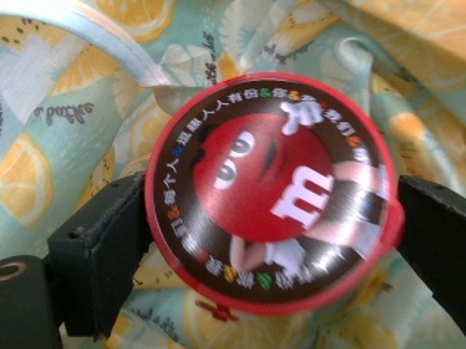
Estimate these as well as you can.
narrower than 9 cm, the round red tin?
Yes
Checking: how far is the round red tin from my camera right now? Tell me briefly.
7.8 cm, roughly.
